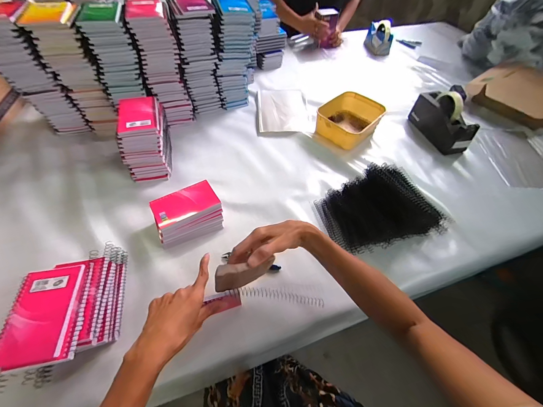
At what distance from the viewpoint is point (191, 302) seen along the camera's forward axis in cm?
34.8

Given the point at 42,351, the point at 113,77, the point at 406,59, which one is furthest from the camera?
the point at 406,59

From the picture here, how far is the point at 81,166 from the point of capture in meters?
0.644

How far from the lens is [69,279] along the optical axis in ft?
1.270

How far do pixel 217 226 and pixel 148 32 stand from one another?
50.4cm

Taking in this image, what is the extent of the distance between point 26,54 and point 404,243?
95.8 cm

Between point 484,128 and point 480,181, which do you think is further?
point 484,128

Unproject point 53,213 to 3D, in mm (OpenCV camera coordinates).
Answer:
(-496, 24, 554)

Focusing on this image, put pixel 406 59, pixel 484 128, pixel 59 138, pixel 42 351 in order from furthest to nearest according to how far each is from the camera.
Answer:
pixel 406 59
pixel 484 128
pixel 59 138
pixel 42 351

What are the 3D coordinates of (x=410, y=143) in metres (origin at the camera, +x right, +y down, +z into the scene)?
(0.459, -0.198, 0.803)

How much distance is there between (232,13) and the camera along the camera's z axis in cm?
63.1

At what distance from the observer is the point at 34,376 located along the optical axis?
0.350m

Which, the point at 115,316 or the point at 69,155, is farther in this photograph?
the point at 69,155

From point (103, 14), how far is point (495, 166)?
3.743 ft

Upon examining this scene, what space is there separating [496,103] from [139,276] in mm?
1181

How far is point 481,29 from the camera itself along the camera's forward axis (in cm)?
107.4

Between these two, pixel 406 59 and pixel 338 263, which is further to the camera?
pixel 406 59

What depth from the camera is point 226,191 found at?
623mm

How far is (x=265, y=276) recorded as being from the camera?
497mm

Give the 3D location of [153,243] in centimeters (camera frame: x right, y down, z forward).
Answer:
(-25.9, 8.9, 53.4)

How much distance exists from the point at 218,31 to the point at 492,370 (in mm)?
852

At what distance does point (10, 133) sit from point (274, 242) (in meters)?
0.872

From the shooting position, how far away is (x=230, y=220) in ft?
1.853
